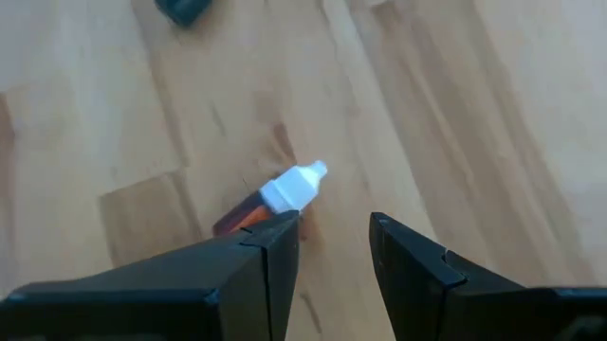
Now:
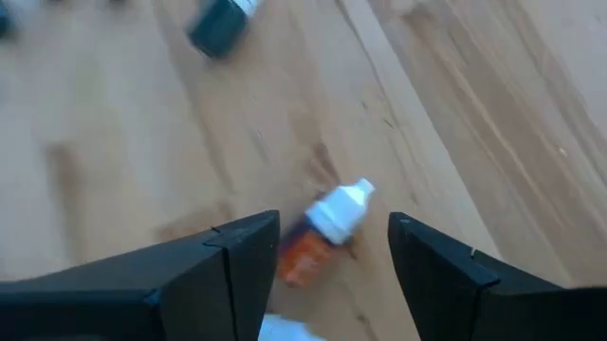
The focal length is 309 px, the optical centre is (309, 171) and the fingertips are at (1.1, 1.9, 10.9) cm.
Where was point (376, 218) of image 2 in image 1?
[328, 201]
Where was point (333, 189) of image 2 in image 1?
[288, 169]
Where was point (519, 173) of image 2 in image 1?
[462, 171]
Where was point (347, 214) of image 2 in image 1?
[301, 195]
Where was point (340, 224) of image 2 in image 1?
[292, 201]
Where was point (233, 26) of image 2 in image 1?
out of view
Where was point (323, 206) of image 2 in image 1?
[278, 185]
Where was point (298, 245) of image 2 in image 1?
[247, 219]
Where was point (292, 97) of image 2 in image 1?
[257, 75]
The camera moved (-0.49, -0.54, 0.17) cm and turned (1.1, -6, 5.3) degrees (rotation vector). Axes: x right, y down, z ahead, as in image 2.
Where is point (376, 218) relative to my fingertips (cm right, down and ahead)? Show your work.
Match in image 1: (328, 201)
Lens distortion: small
With the camera's turn undone = (328, 201) rotated by (-1.1, 6, -5.3) degrees = (364, 204)
Parallax in y = 204 - 218 = -14 px
Pixels from centre = 204 - 171 = 33 px
Depth = (focal length × move down - pixels from centre × move ahead) / parallax = (309 × (-0.54) - 33 × 0.17) / (-14) = (-166.86 - 5.61) / (-14) = -172.47 / (-14) = 12.3 cm
Right of the camera = (x - centre x) × depth / focal length = (376 - 309) × 12.3 / 309 = 2.7 cm
Down from the camera = (y - centre y) × depth / focal length = (218 - 171) × 12.3 / 309 = 1.9 cm
Offset = (right, down, depth) - fingertips = (2.7, 1.9, 12.3) - (1.1, 1.9, 10.9) = (1.6, 0.0, 1.4) cm
Between the fingers? maybe
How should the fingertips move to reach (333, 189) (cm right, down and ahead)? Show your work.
Match in image 1: (288, 169)
Lens distortion: small
With the camera's turn undone = (288, 169) rotated by (-1.1, 6, -5.3) degrees = (321, 175)
Parallax in y = 175 - 189 = -14 px
Pixels from centre = 175 - 171 = 4 px
Depth = (focal length × move down - pixels from centre × move ahead) / parallax = (309 × (-0.54) - 4 × 0.17) / (-14) = (-166.86 - 0.68) / (-14) = -167.54 / (-14) = 12.0 cm
Right of the camera = (x - centre x) × depth / focal length = (333 - 309) × 12.0 / 309 = 0.9 cm
Down from the camera = (y - centre y) × depth / focal length = (189 - 171) × 12.0 / 309 = 0.7 cm
Offset = (right, down, depth) - fingertips = (0.9, 0.7, 12.0) - (1.1, 1.9, 10.9) = (-0.2, -1.2, 1.1) cm
Between the fingers? maybe
